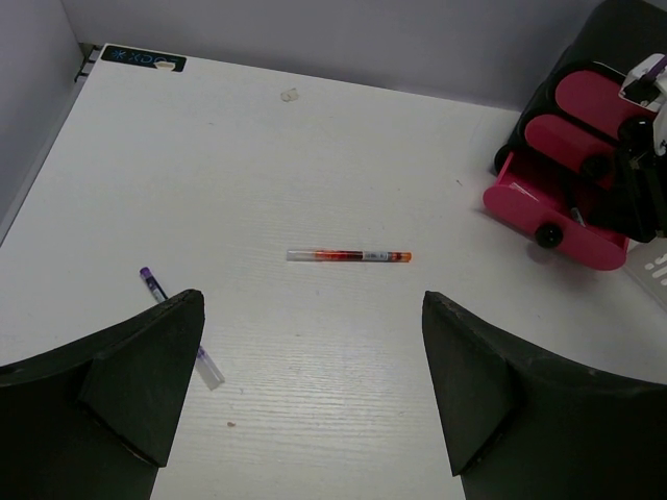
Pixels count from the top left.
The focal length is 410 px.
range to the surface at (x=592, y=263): 496 millimeters
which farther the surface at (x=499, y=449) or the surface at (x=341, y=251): the surface at (x=341, y=251)
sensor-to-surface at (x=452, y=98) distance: 652 millimeters
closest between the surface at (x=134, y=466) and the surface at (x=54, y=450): the surface at (x=54, y=450)
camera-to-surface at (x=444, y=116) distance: 615 millimeters
